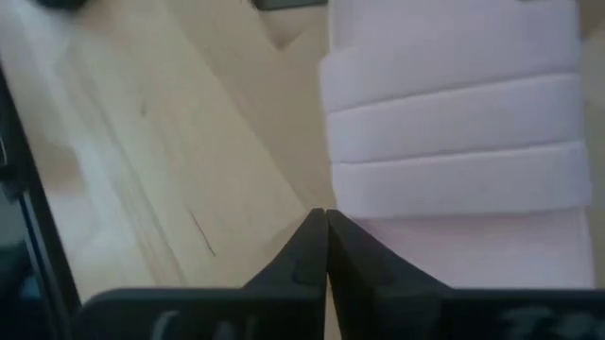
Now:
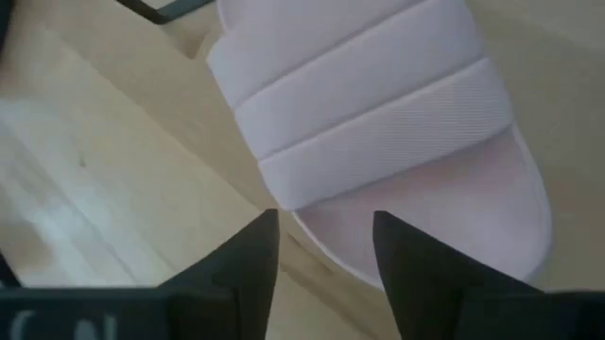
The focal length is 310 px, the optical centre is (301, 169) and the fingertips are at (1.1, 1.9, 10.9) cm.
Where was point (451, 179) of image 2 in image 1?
[501, 234]
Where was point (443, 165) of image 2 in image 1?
[498, 220]
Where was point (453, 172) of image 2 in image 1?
[505, 228]
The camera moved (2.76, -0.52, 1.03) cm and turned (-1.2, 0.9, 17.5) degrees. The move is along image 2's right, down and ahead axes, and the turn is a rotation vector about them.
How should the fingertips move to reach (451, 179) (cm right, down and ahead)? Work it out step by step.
Match in image 1: (501, 234)
Lens distortion: small
Corrected for the turn = (501, 234) rotated by (1.2, -0.9, -17.5) degrees = (503, 165)
Parallax in x = 503 - 451 = 52 px
Pixels from centre = 503 - 301 = 202 px
Depth = (focal length * move right - pixels from centre * move ahead) / parallax = (310 * 2.76 - 202 * 1.03) / 52 = (855.6 - 208.06) / 52 = 647.54 / 52 = 12.5 cm
Right of the camera = (x - centre x) * depth / focal length = (451 - 301) * 12.5 / 310 = 6.0 cm
Down from the camera = (y - centre y) * depth / focal length = (179 - 169) * 12.5 / 310 = 0.4 cm
Offset = (right, down, depth) - fingertips = (6.0, 0.4, 12.5) - (1.1, 1.9, 10.9) = (4.9, -1.5, 1.6) cm
Between the fingers? no
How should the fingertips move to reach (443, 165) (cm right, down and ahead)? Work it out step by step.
Match in image 1: (498, 220)
Lens distortion: small
Corrected for the turn = (498, 220) rotated by (1.2, -0.9, -17.5) degrees = (496, 153)
Parallax in x = 496 - 443 = 53 px
Pixels from centre = 496 - 301 = 195 px
Depth = (focal length * move right - pixels from centre * move ahead) / parallax = (310 * 2.76 - 195 * 1.03) / 53 = (855.6 - 200.85) / 53 = 654.75 / 53 = 12.4 cm
Right of the camera = (x - centre x) * depth / focal length = (443 - 301) * 12.4 / 310 = 5.7 cm
Down from the camera = (y - centre y) * depth / focal length = (165 - 169) * 12.4 / 310 = -0.2 cm
Offset = (right, down, depth) - fingertips = (5.7, -0.2, 12.4) - (1.1, 1.9, 10.9) = (4.6, -2.1, 1.5) cm
Between the fingers? no
